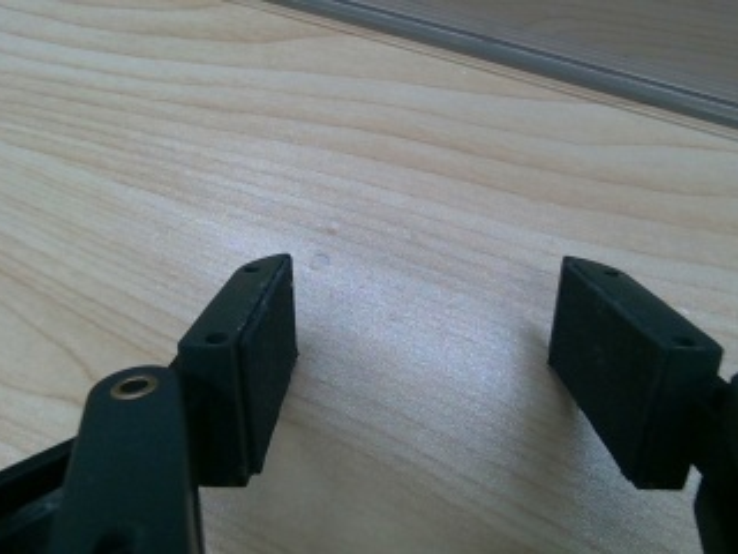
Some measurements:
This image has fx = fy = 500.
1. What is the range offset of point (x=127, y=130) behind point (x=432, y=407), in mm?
38 millimeters
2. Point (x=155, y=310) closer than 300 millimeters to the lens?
yes
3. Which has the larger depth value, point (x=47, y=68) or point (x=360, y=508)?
point (x=47, y=68)
